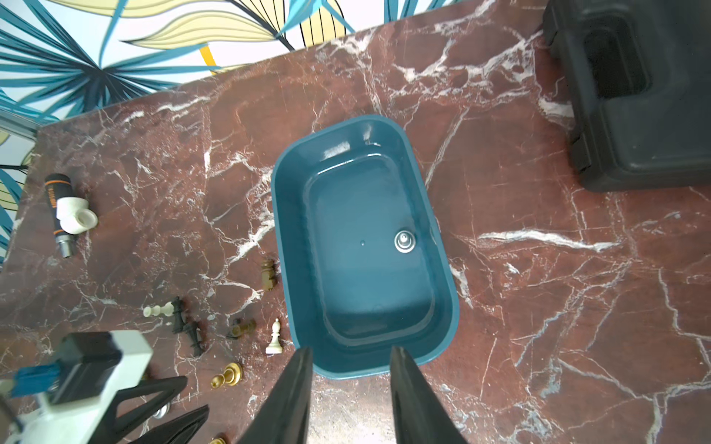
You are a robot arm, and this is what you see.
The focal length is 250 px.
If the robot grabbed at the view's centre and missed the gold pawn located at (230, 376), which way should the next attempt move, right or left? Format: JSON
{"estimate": "left"}

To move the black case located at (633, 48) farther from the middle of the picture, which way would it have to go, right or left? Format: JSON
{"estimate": "right"}

